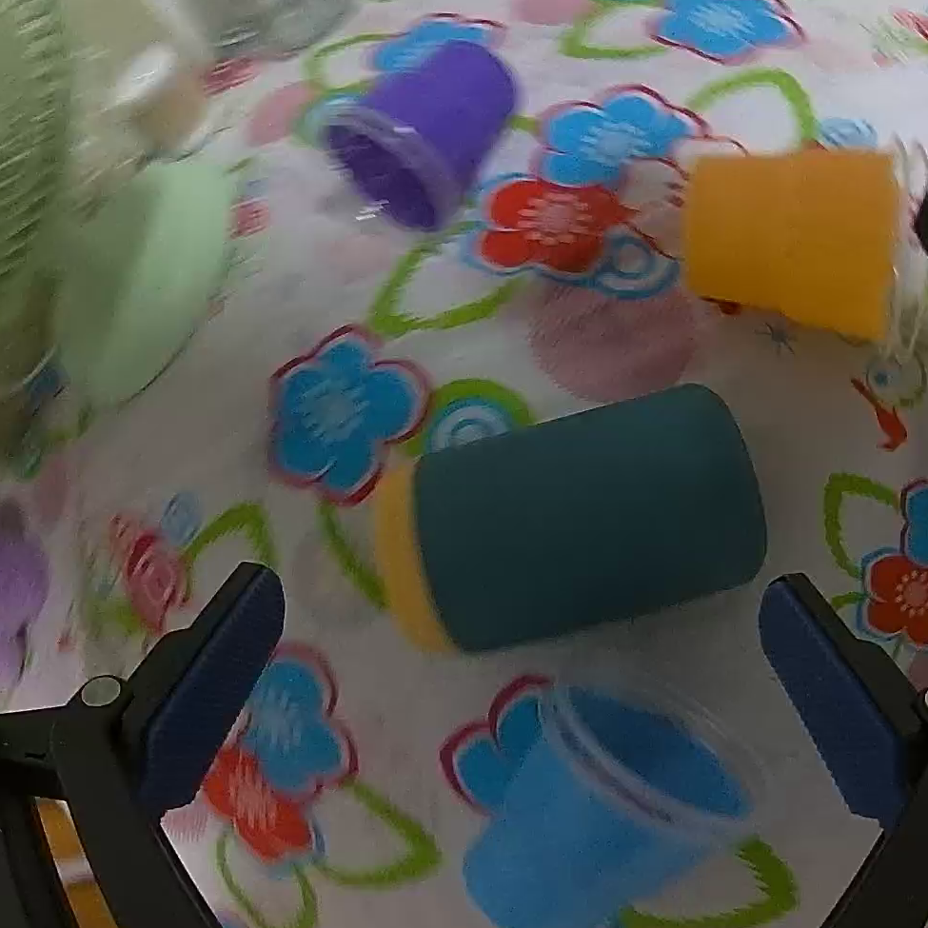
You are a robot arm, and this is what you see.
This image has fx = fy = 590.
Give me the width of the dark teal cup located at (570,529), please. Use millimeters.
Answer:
About 64 millimetres across.
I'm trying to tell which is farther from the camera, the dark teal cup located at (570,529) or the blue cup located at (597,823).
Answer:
The dark teal cup is more distant.
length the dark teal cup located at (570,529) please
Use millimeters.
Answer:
Estimated 114 millimetres.
